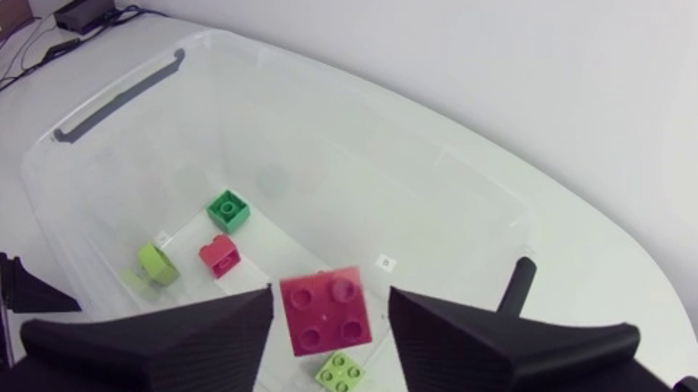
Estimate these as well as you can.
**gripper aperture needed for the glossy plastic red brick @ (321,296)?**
2.8 cm

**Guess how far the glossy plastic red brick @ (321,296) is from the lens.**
11.7 cm

